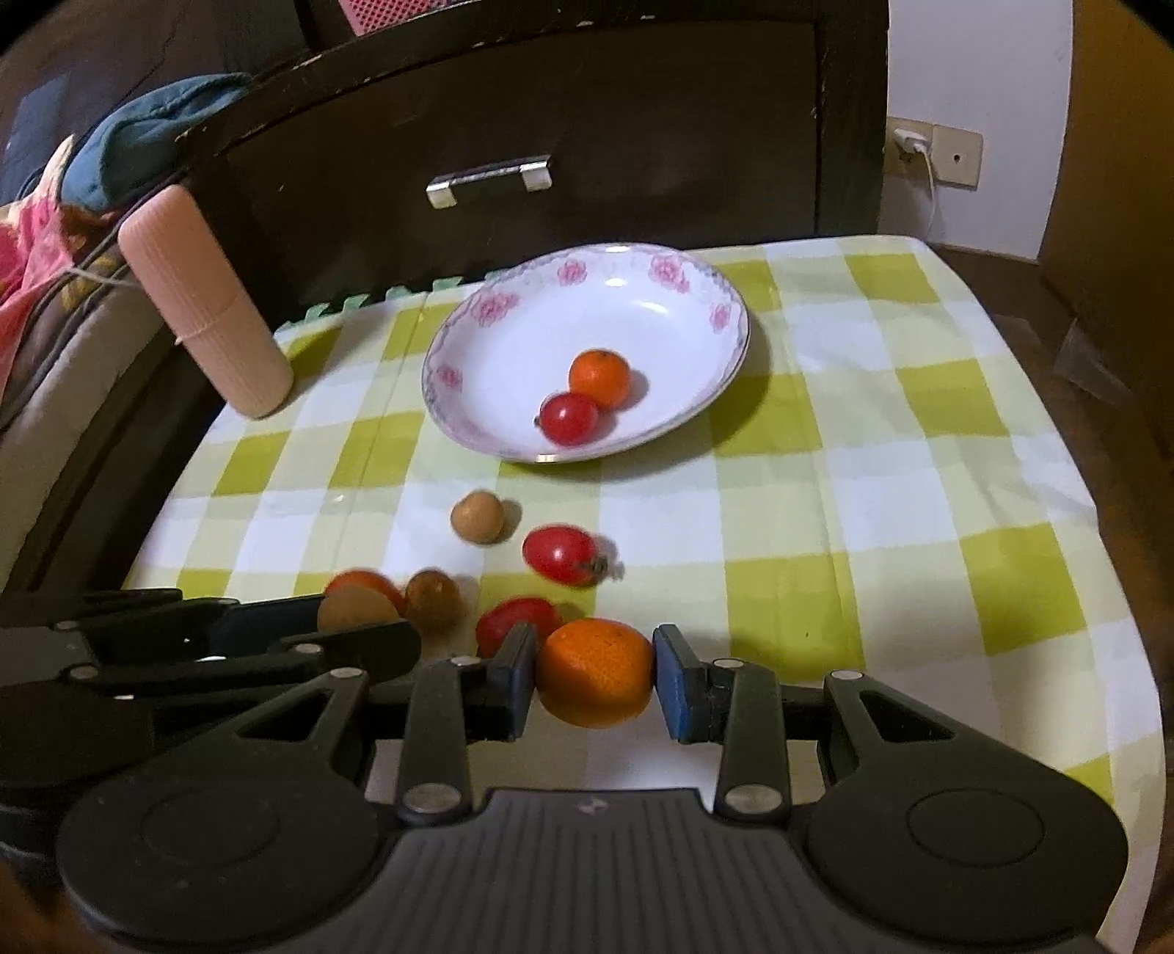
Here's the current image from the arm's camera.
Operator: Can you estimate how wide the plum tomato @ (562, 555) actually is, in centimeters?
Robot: 2.5 cm
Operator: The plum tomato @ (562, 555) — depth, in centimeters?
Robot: 22.7 cm
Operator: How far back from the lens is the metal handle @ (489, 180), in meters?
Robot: 0.319 m
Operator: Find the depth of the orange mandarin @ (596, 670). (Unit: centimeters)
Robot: 12.5 cm
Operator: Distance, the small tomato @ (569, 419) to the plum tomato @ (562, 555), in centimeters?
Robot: 7.0 cm
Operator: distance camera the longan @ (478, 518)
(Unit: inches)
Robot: 9.8 in
